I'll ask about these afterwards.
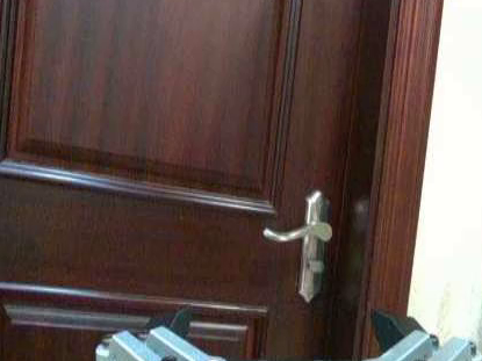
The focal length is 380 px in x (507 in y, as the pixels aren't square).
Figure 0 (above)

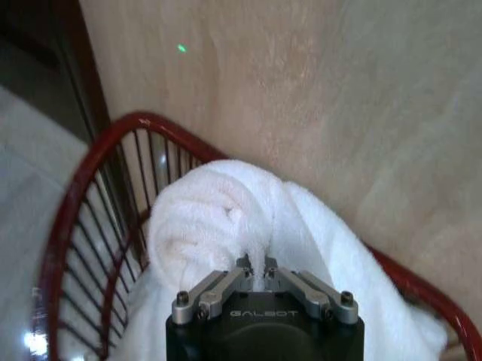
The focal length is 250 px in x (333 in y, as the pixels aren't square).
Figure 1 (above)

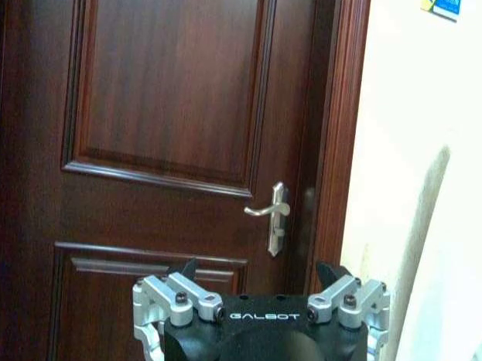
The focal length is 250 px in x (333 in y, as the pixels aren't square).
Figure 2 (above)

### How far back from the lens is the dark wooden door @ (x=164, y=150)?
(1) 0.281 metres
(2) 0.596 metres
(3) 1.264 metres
(2)

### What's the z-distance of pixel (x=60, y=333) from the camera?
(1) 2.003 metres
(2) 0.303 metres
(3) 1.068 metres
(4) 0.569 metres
(4)

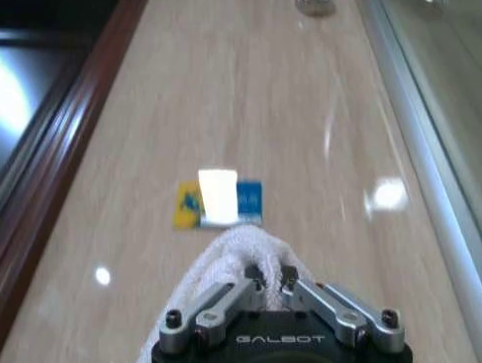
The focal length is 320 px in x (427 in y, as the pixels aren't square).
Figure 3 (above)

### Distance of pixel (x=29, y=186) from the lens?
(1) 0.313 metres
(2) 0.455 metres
(2)

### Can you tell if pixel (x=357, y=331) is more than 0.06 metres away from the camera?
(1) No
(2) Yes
(2)

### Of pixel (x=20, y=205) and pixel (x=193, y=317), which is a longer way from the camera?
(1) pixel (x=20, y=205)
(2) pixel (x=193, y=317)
(1)

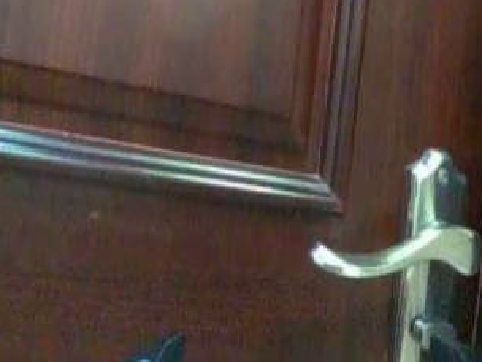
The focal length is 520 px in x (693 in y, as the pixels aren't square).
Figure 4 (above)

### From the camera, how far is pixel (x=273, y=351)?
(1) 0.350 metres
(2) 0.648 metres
(1)

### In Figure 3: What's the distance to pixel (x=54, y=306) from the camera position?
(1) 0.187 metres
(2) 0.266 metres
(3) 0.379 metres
(3)

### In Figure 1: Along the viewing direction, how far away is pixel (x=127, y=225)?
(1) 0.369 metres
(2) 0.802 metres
(1)

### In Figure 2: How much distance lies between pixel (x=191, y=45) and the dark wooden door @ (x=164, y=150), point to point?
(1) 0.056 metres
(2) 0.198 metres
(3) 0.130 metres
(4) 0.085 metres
(2)

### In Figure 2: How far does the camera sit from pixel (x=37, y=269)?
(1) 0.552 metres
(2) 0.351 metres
(1)

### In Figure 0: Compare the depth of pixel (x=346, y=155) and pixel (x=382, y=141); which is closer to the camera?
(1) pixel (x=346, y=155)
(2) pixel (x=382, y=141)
(2)

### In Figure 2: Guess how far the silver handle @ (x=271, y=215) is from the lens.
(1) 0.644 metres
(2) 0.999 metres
(1)

